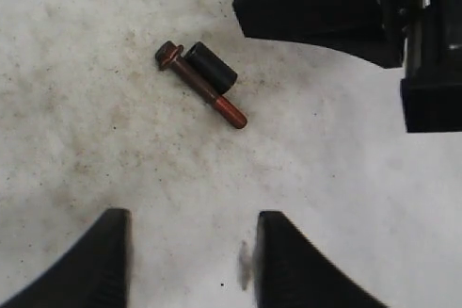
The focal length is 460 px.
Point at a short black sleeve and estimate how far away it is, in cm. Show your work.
Position in the image: (209, 66)
Edges: (191, 47), (231, 87)
Span in the image = √((231 − 191)² + (87 − 47)²) = 57 px
Physical span ≈ 3.5 cm
Depth = focal length × physical span / span in the image = 460 × 3.5 / 57 = 28.2 cm
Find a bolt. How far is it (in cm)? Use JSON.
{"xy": [200, 84], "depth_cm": 28.6}
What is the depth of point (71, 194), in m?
0.239
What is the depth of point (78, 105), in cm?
25.4
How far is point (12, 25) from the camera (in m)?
0.248
